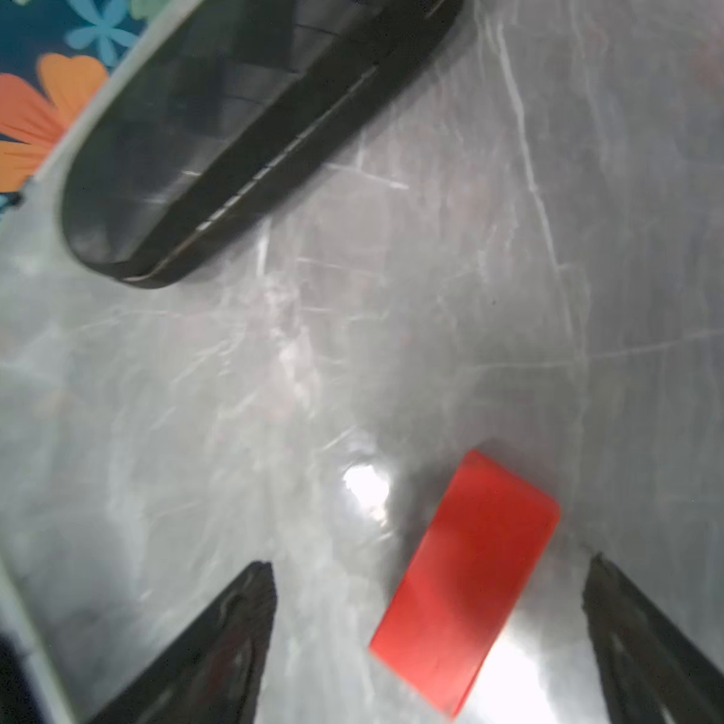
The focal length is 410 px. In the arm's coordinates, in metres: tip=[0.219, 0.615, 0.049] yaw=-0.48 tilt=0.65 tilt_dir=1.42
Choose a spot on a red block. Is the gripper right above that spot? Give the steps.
Red block: at (485, 539)
Where the gripper would land: (428, 563)
Error right in the picture ≈ 0.016 m
Error up in the picture ≈ 0.007 m
Picture right, in the arm's axes = (cos(yaw), sin(yaw)) = (cos(-0.48), sin(-0.48)) = (0.887, -0.462)
Picture up, in the arm's axes = (-sin(yaw), cos(yaw)) = (0.462, 0.887)
Move = error right * picture right + error up * picture up = 0.016 * (0.887, -0.462) + 0.007 * (0.462, 0.887) = (0.017, -0.001) m
Target = tip + move = (0.219, 0.615) + (0.017, -0.001) = (0.236, 0.614) m
Length of the move = sqrt(0.017^2 + (-0.001)^2) = 0.017 m
Lined up (within 0.02 m)? 0.017 < 0.02, so yes
